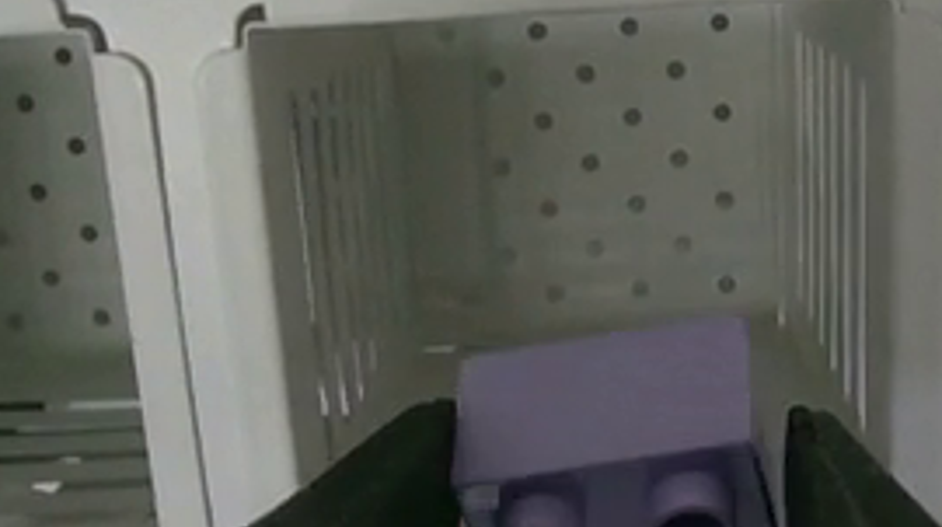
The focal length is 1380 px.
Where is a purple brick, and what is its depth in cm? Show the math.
Location: (612, 486)
Endpoints: (470, 519), (764, 474)
Size in pixels = √((764 − 470)² + (519 − 474)²) = 297 px
Physical size ≈ 3.1 cm
Depth = focal length × physical size ÷ size in pixels = 1380 × 3.1 ÷ 297 = 14.4 cm
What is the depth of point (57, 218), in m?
0.267
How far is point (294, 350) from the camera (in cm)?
16.9
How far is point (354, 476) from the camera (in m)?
0.120
